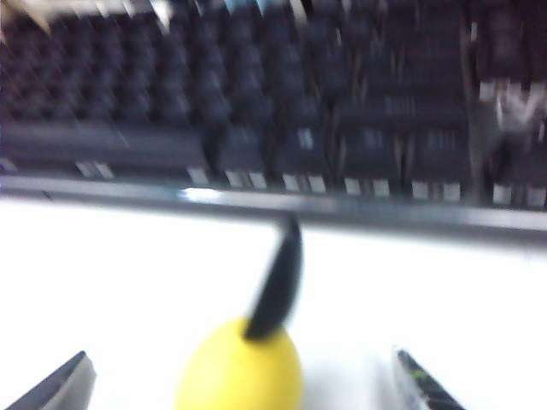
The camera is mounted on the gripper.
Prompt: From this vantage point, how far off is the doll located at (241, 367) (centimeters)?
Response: 7.8 cm

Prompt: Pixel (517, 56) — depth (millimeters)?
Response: 152 mm

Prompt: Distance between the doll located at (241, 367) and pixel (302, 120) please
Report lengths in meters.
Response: 0.098 m

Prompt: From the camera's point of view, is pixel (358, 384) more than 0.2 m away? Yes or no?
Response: no

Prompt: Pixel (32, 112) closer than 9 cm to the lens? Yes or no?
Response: no

